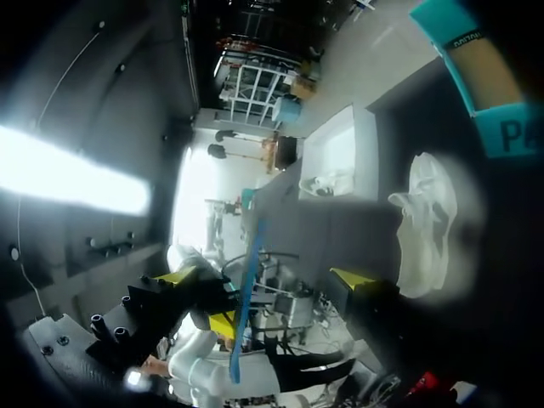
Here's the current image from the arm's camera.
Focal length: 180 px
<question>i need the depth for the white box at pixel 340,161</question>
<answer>Maybe 646 millimetres.</answer>
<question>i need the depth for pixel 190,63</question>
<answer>Maybe 2720 millimetres.</answer>
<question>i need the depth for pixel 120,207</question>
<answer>Maybe 2443 millimetres.</answer>
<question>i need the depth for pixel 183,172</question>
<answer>Maybe 4346 millimetres.</answer>
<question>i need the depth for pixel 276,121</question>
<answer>Maybe 4732 millimetres.</answer>
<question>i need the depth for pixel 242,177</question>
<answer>Maybe 4660 millimetres.</answer>
